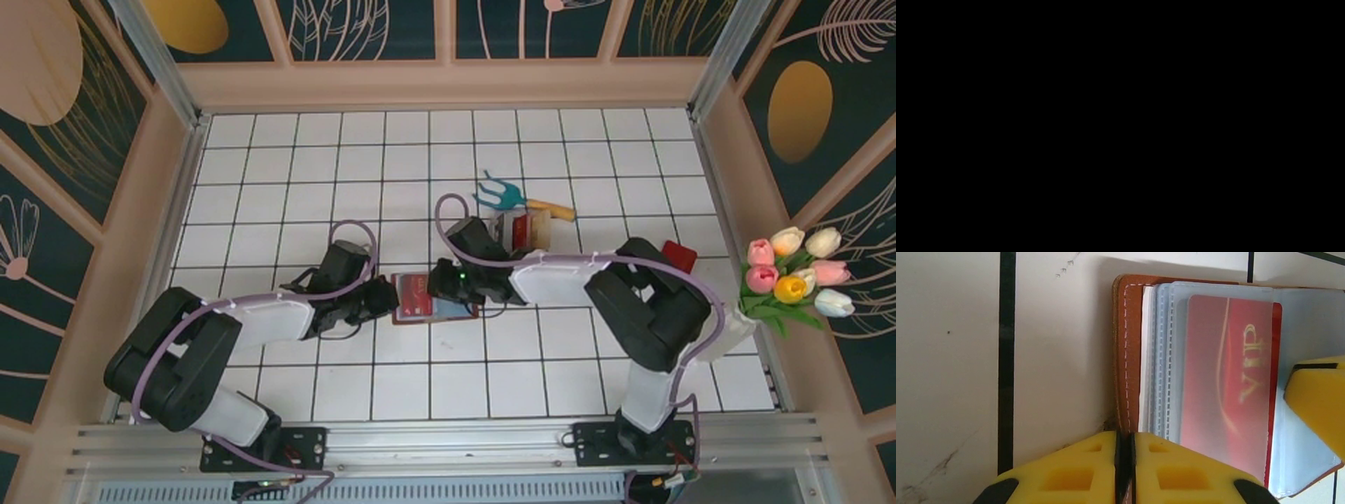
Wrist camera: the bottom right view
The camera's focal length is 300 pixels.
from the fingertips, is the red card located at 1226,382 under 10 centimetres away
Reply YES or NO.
YES.

